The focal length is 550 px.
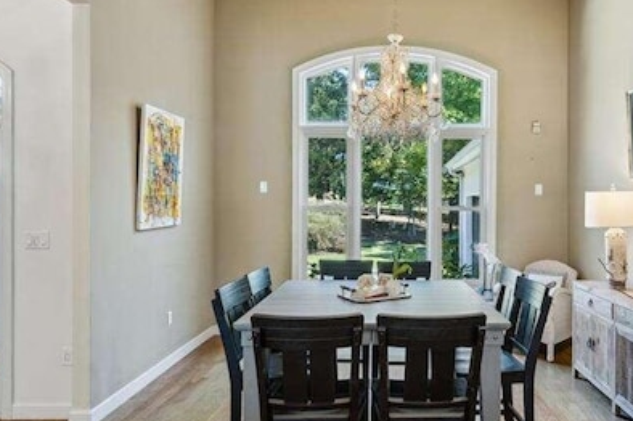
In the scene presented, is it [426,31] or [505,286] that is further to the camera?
[426,31]

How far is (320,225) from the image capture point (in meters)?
6.34

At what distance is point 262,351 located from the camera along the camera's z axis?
2.31 meters

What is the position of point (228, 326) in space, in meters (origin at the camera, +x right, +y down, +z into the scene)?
(-0.42, 0.57, 2.80)

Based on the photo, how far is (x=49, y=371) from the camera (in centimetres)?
399

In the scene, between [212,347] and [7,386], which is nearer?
[7,386]

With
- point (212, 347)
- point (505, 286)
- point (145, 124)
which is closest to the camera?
point (505, 286)

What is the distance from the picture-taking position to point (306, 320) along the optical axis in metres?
2.23

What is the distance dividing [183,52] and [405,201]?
2.76 meters

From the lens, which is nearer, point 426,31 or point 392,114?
point 392,114

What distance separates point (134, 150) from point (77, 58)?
0.85 metres

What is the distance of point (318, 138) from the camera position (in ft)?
20.7

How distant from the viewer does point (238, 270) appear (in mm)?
6350

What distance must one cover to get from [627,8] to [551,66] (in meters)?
1.51

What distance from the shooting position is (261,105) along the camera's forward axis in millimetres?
6306

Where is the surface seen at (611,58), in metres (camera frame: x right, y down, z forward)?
(2.66, -1.37, 4.70)

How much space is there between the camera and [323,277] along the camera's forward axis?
447 centimetres

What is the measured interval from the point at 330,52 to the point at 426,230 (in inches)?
89.1

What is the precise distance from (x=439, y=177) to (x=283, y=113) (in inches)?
74.2

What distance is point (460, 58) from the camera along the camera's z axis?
235 inches

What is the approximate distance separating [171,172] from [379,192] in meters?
2.33

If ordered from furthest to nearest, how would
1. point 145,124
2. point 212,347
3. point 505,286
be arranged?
1. point 212,347
2. point 145,124
3. point 505,286

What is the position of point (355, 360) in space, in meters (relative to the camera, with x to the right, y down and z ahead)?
(0.17, 0.62, 2.29)
